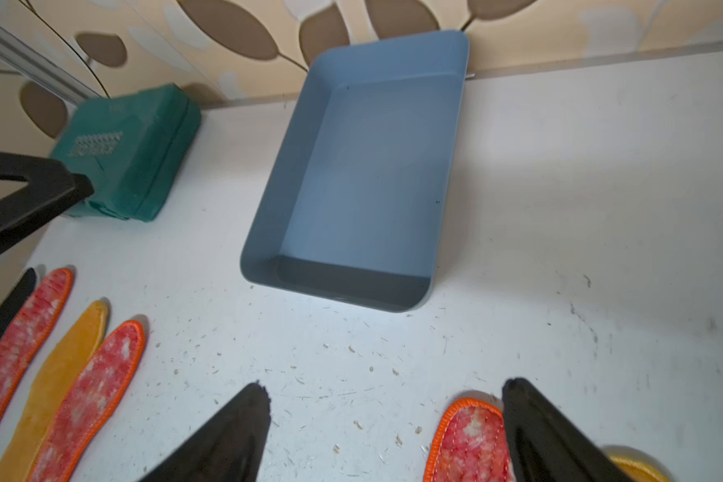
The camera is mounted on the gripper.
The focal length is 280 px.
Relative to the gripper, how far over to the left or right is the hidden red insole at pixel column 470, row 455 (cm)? Approximately 5.9 cm right.
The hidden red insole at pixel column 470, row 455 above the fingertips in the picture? No.
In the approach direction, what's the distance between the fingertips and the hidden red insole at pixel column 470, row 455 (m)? About 0.046 m.
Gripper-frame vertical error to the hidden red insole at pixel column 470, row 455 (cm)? It's 11.7 cm down.
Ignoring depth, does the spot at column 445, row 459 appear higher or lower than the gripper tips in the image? The spot at column 445, row 459 is lower in the image.
